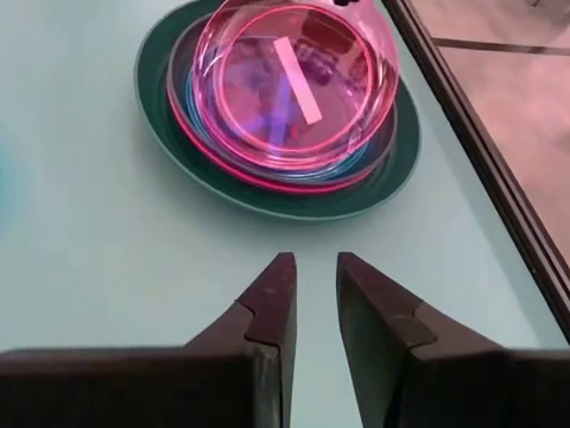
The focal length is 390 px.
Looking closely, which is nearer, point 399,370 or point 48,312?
point 399,370

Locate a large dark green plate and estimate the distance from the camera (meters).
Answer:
(165, 113), 0.305 meters

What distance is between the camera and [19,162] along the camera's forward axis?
0.908 ft

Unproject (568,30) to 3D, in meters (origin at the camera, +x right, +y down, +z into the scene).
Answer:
(2.087, -1.352, 2.873)

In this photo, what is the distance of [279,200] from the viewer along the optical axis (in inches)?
11.51

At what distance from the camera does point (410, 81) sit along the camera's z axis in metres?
0.454

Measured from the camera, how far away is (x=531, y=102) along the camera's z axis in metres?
2.289

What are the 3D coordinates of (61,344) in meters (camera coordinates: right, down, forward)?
(-0.137, 0.080, 0.230)

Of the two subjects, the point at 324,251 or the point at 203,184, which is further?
the point at 324,251

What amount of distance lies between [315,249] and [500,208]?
20.8 cm

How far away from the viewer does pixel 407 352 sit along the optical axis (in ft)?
0.200

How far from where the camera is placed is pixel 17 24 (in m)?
0.336

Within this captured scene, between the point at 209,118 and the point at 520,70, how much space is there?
9.015ft

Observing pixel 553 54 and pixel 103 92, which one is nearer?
pixel 103 92

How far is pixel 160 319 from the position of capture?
0.254 m

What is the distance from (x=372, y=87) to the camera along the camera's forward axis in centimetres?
35.2

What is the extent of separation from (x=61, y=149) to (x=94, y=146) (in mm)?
24

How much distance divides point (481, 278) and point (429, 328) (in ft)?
1.054
